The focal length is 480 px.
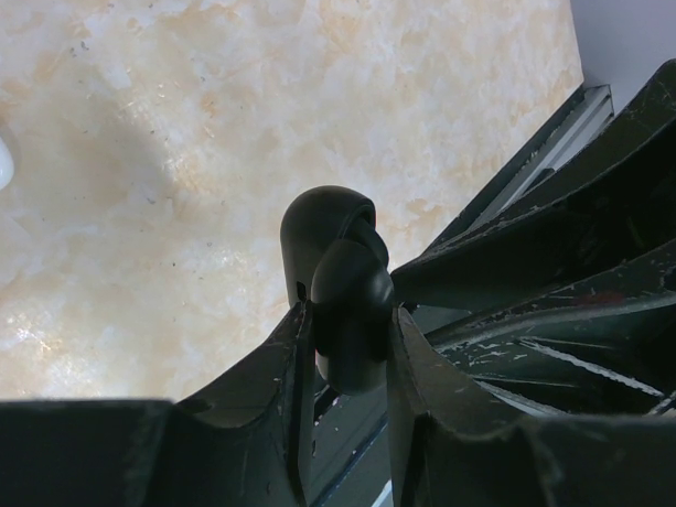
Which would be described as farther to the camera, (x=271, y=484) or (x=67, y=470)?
(x=271, y=484)

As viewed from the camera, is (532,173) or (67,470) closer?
(67,470)

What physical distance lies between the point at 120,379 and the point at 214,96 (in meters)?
0.184

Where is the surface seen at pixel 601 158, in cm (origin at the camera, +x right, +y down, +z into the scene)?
(8.7, -3.1, 15.4)

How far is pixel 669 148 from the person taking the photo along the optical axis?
14.6 cm

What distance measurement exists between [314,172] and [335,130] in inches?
1.53

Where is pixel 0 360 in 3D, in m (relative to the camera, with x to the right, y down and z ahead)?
(-0.173, 0.055, 0.246)

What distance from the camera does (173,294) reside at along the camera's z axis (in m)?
0.302

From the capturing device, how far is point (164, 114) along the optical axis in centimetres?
28.7

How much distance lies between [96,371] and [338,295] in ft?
0.709

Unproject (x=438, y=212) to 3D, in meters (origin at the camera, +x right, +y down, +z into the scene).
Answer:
(0.098, -0.040, 0.465)

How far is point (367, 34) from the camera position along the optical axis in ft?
1.261

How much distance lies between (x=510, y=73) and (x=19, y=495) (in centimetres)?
57.7

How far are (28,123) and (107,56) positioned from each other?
0.184 ft

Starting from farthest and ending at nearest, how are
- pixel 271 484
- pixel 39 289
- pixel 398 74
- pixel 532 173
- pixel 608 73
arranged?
pixel 608 73
pixel 532 173
pixel 398 74
pixel 39 289
pixel 271 484

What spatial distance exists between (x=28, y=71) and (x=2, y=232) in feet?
0.269

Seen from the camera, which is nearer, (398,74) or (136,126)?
(136,126)

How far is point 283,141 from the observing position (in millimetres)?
343

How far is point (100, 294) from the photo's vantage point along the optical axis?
274mm

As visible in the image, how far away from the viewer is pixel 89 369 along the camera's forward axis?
27.4 centimetres

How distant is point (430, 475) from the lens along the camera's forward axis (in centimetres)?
6.3

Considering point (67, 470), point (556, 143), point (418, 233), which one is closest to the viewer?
point (67, 470)

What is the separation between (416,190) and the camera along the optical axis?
440mm
